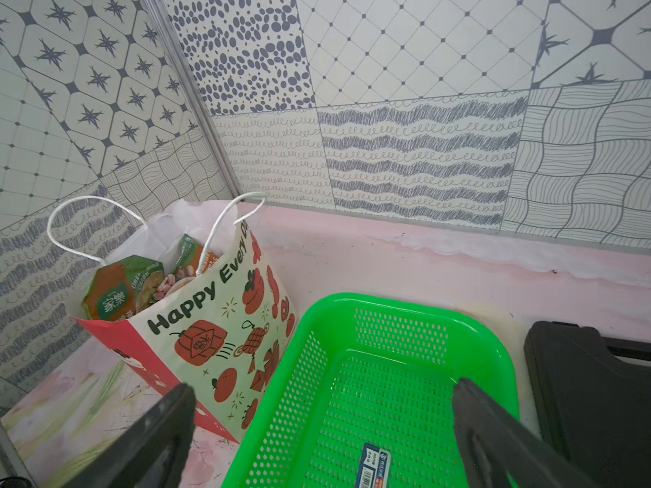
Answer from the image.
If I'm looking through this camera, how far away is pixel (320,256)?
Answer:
I'd estimate 65.9 cm.
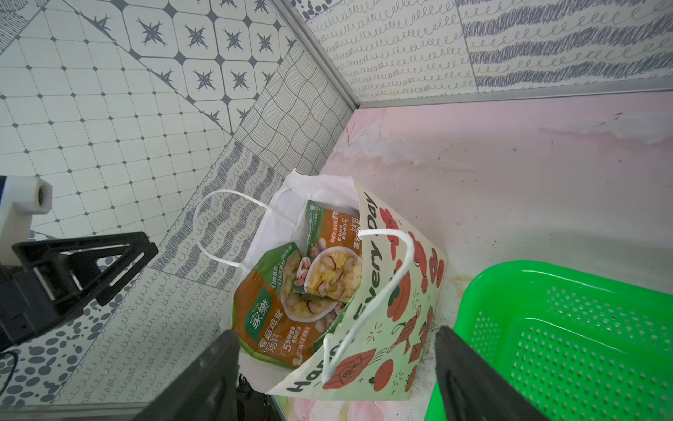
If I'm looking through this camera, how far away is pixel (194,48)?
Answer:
I'd estimate 52.0 cm.
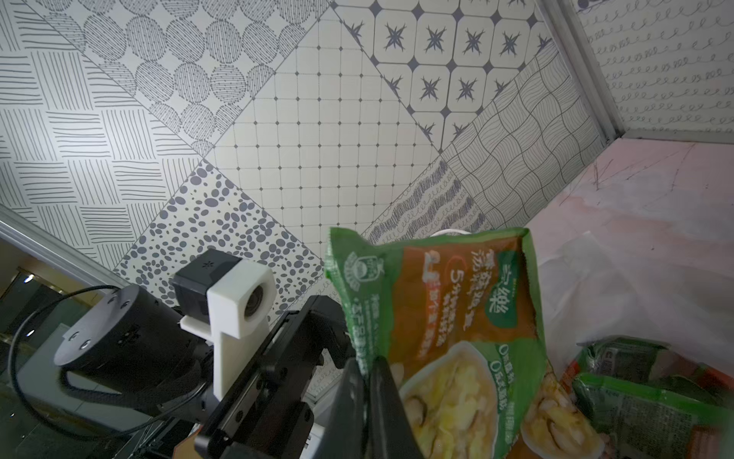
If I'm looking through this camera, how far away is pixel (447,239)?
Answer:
I'd estimate 11.7 cm.
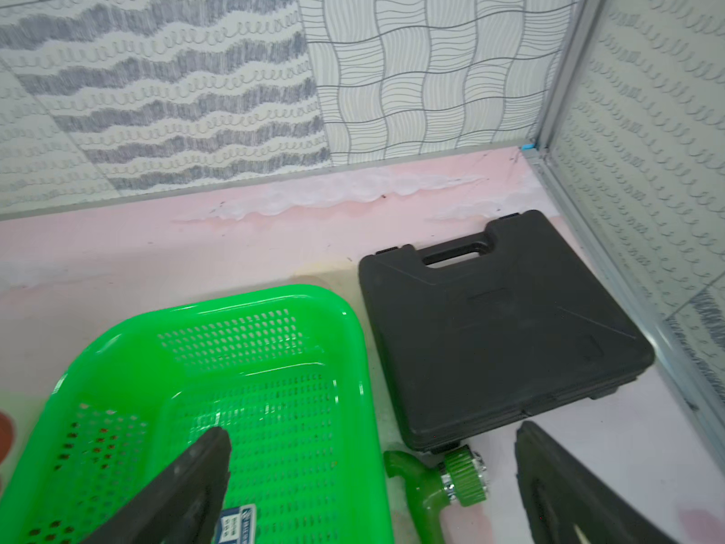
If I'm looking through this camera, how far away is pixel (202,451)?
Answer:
I'd estimate 8.4 cm.
